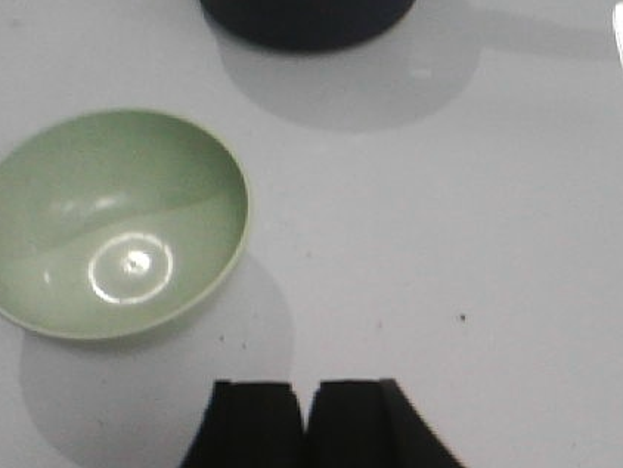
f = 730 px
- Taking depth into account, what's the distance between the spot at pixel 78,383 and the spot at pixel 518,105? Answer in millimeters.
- 306 mm
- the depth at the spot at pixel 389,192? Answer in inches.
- 16.5 in
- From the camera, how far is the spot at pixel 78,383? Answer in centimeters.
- 35.3 cm
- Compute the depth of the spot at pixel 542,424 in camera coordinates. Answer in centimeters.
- 34.6 cm
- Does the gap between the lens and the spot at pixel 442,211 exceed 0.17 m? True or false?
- True
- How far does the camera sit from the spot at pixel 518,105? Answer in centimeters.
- 45.9 cm
